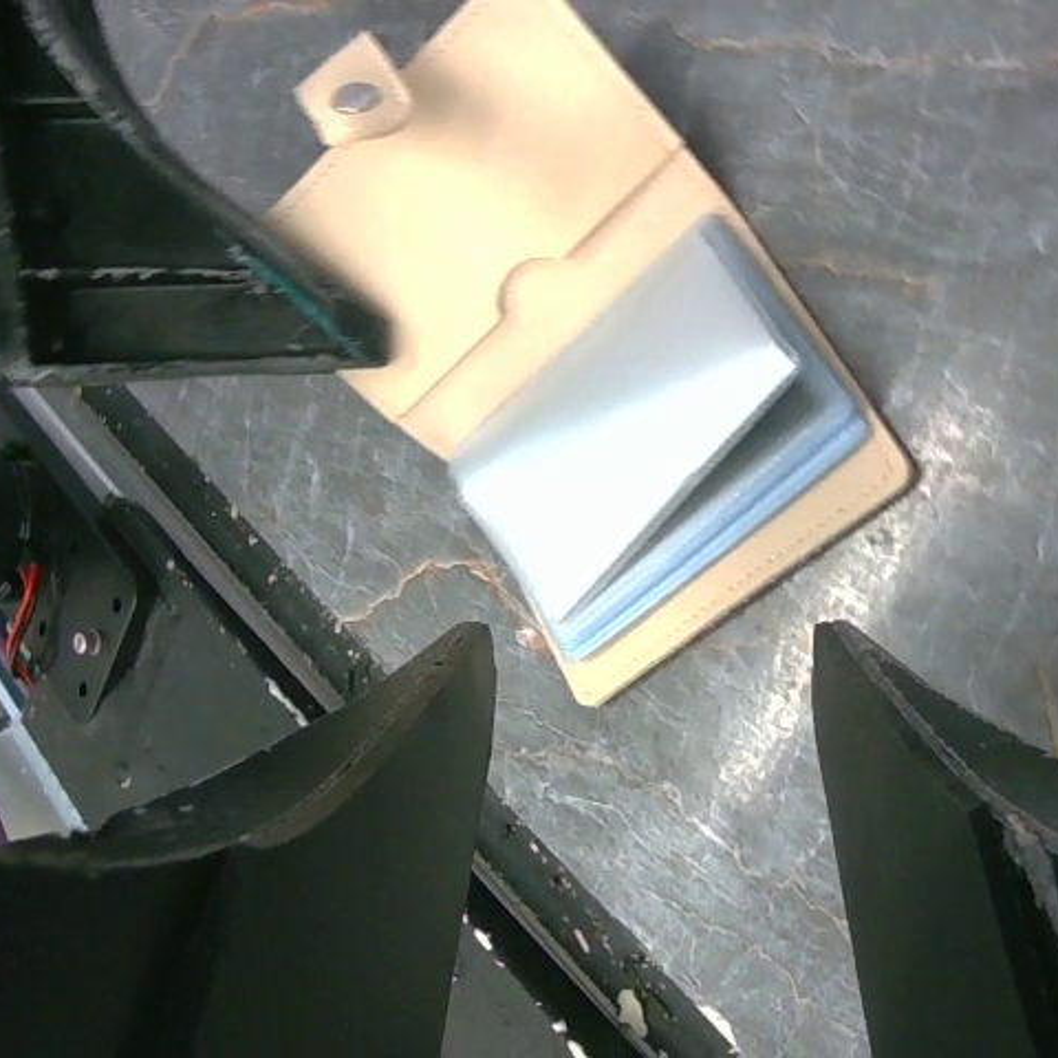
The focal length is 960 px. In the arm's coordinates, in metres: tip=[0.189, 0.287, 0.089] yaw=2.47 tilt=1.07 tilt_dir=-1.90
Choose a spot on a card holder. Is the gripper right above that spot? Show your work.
Card holder: at (505, 188)
Where the gripper would land: (838, 635)
Gap right in the image ≈ -0.068 m
Gap up in the image ≈ 0.107 m
Image right, in the arm's axes = (cos(yaw), sin(yaw)) = (cos(2.47), sin(2.47)) = (-0.783, 0.622)
Image up, in the arm's axes = (-sin(yaw), cos(yaw)) = (-0.622, -0.783)
Move = gap right × image right + gap up × image up = -0.068 × (-0.783, 0.622) + 0.107 × (-0.622, -0.783) = (-0.013, -0.126) m
Target = tip + move = (0.189, 0.287) + (-0.013, -0.126) = (0.176, 0.161) m
Length of the move = √((-0.013)² + (-0.126)²) = 0.127 m
Lined up (within 0.02 m)? 0.127 ≥ 0.02, so no
